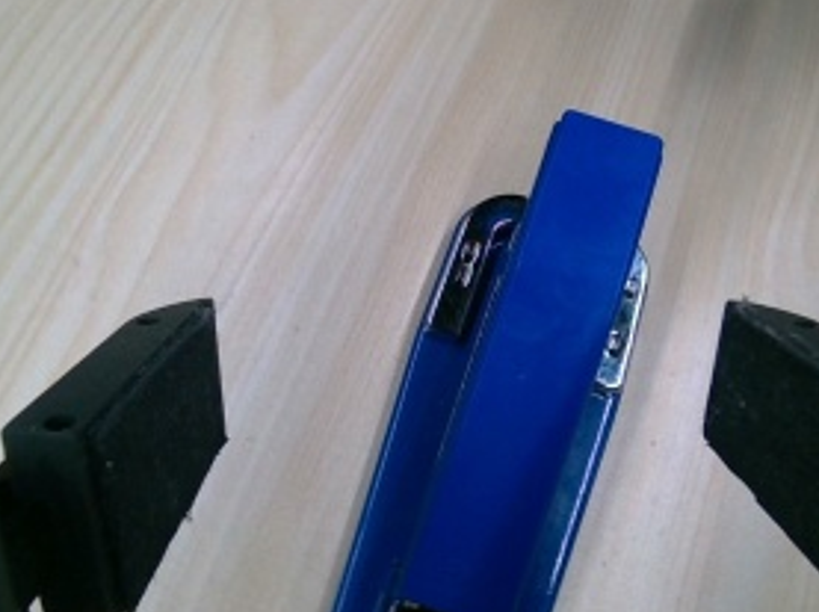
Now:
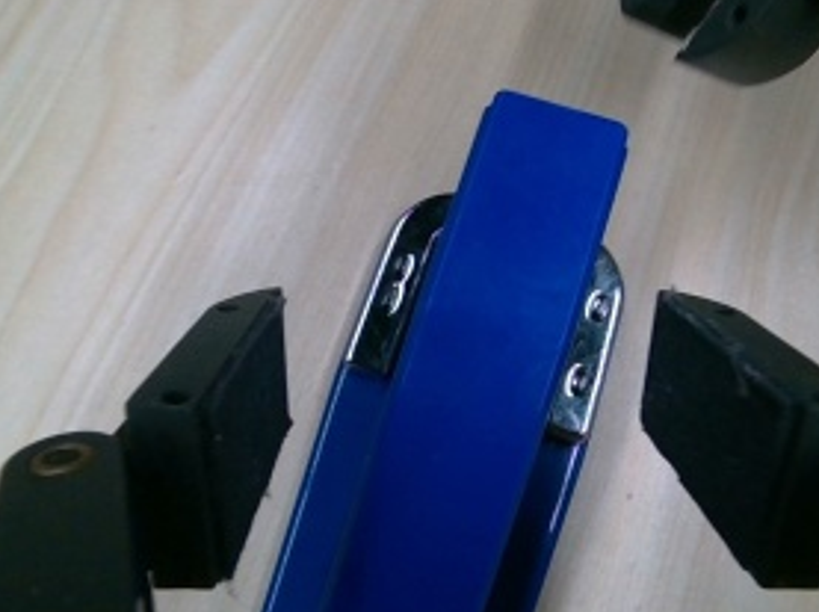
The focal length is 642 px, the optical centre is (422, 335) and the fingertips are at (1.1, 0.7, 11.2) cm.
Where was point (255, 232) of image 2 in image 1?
[341, 223]
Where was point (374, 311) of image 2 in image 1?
[448, 286]
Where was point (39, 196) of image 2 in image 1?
[158, 191]
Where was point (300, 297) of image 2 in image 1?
[379, 276]
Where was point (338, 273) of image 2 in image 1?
[411, 258]
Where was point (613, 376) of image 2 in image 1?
[641, 345]
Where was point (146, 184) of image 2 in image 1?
[247, 184]
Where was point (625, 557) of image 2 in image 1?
[649, 492]
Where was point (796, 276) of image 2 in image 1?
[787, 271]
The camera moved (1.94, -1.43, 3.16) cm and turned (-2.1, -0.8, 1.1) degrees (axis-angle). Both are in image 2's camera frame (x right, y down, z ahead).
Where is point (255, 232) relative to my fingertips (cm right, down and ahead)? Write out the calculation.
Match in image 1: (341, 223)
Lens distortion: small
With the camera's turn undone = (341, 223) rotated by (2.1, 0.8, -1.1) degrees = (347, 200)
Shift in x = 347 - 255 = 92 px
Pixels from centre = 347 - 422 = -75 px
Depth = (focal length * move right - pixels from centre * move ahead) / shift = (642 * 1.94 - (-75) * 3.16) / 92 = (1245.48 - (-237)) / 92 = 1482.48 / 92 = 16.1 cm
Right of the camera = (x - centre x) * depth / focal length = (255 - 422) * 16.1 / 642 = -4.2 cm
Down from the camera = (y - centre y) * depth / focal length = (232 - 335) * 16.1 / 642 = -2.6 cm
Offset = (right, down, depth) - fingertips = (-4.2, -2.6, 16.1) - (1.1, 0.7, 11.2) = (-5.3, -3.3, 4.9) cm
Between the fingers? no
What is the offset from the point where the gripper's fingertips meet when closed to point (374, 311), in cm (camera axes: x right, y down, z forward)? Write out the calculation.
Match in image 1: (448, 286)
Lens distortion: small
With the camera's turn undone = (448, 286) rotated by (2.1, 0.8, -1.1) degrees = (456, 262)
Shift in x = 456 - 374 = 82 px
Pixels from centre = 456 - 422 = 34 px
Depth = (focal length * move right - pixels from centre * move ahead) / shift = (642 * 1.94 - 34 * 3.16) / 82 = (1245.48 - 107.44) / 82 = 1138.04 / 82 = 13.9 cm
Right of the camera = (x - centre x) * depth / focal length = (374 - 422) * 13.9 / 642 = -1.0 cm
Down from the camera = (y - centre y) * depth / focal length = (311 - 335) * 13.9 / 642 = -0.5 cm
Offset = (right, down, depth) - fingertips = (-1.0, -0.5, 13.9) - (1.1, 0.7, 11.2) = (-2.1, -1.2, 2.7) cm
Between the fingers? no
